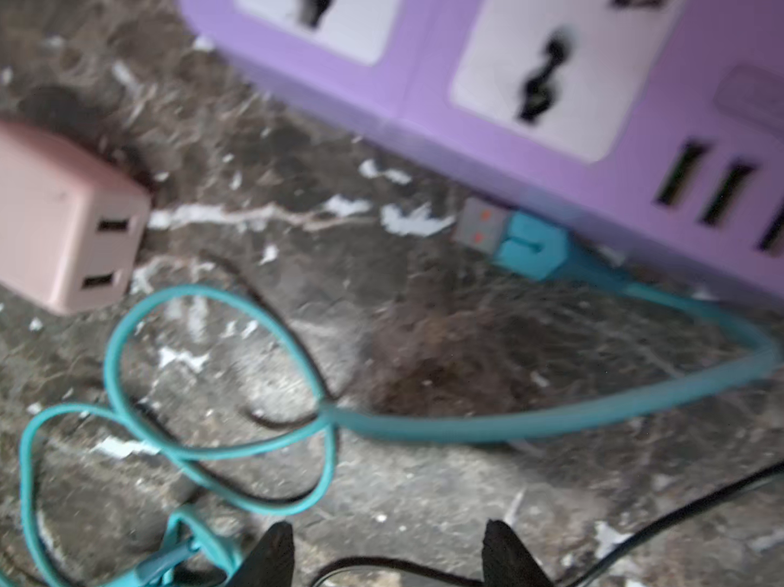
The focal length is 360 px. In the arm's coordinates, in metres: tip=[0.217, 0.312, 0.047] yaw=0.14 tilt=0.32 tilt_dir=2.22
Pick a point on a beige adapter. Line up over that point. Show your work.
Beige adapter: at (37, 214)
Spot straight below the gripper: (402, 466)
Gap right in the image ≈ -0.098 m
Gap up in the image ≈ 0.077 m
Image right, in the arm's axes = (cos(yaw), sin(yaw)) = (cos(0.14), sin(0.14)) = (0.990, 0.140)
Image up, in the arm's axes = (-sin(yaw), cos(yaw)) = (-0.140, 0.990)
Move = gap right × image right + gap up × image up = -0.098 × (0.990, 0.140) + 0.077 × (-0.140, 0.990) = (-0.108, 0.063) m
Goal = tip + move = (0.217, 0.312) + (-0.108, 0.063) = (0.109, 0.375) m
Length of the move = √((-0.108)² + 0.063²) = 0.125 m
Lined up to begin with (within 0.02 m)? 0.125 ≥ 0.02, so no
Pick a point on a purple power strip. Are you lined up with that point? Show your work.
Purple power strip: at (745, 182)
Spot straight below the gripper: (402, 466)
Gap right in the image ≈ 0.070 m
Gap up in the image ≈ 0.081 m
Image right, in the arm's axes = (cos(yaw), sin(yaw)) = (cos(0.14), sin(0.14)) = (0.990, 0.140)
Image up, in the arm's axes = (-sin(yaw), cos(yaw)) = (-0.140, 0.990)
Move = gap right × image right + gap up × image up = 0.070 × (0.990, 0.140) + 0.081 × (-0.140, 0.990) = (0.058, 0.090) m
Goal = tip + move = (0.217, 0.312) + (0.058, 0.090) = (0.275, 0.402) m
Length of the move = √(0.058² + 0.090²) = 0.107 m
Lined up (within 0.02 m)? 0.107 ≥ 0.02, so no
